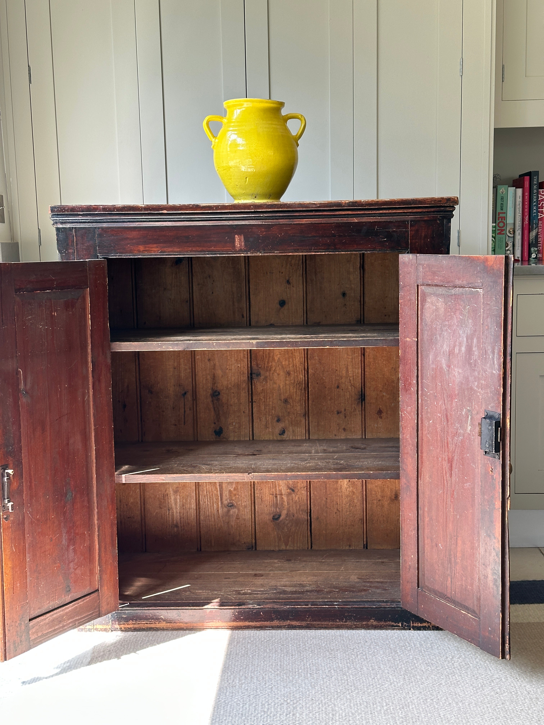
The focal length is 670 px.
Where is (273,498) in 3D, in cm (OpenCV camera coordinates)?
(0, 45, 223)

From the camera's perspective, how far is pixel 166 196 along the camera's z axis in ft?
7.50

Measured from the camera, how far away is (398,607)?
6.08ft

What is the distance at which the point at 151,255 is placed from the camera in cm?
180

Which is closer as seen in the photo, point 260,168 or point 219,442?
point 260,168

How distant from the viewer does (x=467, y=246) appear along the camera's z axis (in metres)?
2.29

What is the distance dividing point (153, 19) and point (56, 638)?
1947mm

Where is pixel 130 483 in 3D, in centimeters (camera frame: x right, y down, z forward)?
(-46, 39, 218)

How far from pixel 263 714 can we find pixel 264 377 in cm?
102

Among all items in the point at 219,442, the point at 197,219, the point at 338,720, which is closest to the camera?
the point at 338,720

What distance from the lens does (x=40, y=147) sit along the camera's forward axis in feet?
7.45

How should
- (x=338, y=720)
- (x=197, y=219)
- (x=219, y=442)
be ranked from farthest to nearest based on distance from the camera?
(x=219, y=442)
(x=197, y=219)
(x=338, y=720)

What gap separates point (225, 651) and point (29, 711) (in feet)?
1.62

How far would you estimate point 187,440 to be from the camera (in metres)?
2.25

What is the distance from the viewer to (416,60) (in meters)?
2.22

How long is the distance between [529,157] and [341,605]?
1.88 metres

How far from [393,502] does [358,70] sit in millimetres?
1432

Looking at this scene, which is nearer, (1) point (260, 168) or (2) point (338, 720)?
(2) point (338, 720)

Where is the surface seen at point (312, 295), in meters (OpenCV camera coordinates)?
(0.13, -0.22, 2.19)

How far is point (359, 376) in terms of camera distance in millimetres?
2197

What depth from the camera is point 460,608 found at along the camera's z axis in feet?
5.38

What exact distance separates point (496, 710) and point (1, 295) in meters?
1.46

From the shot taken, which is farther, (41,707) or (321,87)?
(321,87)
